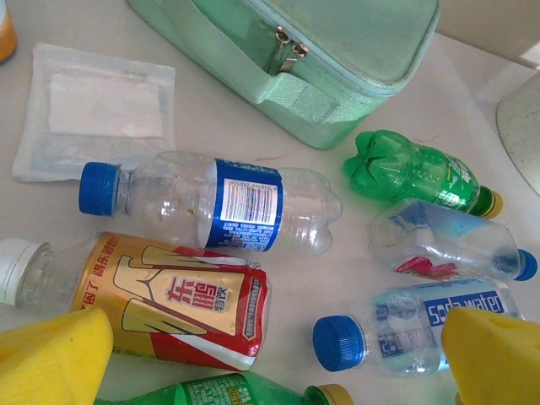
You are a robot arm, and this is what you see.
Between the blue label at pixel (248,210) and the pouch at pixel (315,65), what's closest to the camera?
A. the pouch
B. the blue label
B

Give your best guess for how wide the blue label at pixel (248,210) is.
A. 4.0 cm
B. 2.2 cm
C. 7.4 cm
A

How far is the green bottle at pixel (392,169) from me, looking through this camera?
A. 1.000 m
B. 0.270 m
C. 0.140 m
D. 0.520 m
B

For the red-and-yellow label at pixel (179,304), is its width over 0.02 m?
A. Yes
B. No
A

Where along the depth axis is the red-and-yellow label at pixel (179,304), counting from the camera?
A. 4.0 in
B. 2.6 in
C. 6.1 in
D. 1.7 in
C

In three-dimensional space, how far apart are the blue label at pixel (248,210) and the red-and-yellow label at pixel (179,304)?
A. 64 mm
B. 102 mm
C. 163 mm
A

